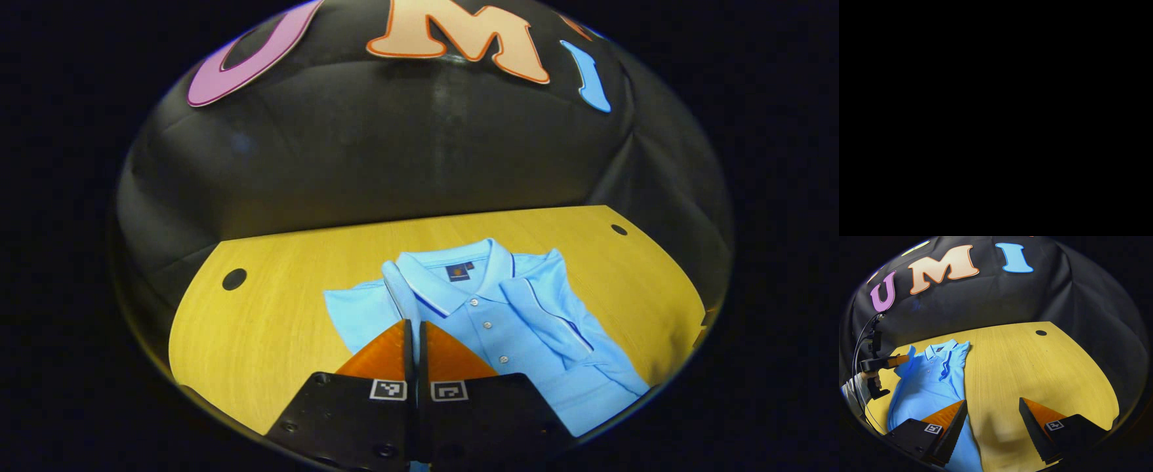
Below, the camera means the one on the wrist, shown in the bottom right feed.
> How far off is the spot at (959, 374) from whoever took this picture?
291 millimetres
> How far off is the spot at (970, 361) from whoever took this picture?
345 millimetres
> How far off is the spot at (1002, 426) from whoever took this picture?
168 millimetres
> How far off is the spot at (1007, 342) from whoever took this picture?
411 millimetres
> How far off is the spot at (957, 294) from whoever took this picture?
401 millimetres
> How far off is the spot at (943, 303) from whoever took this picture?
415 millimetres
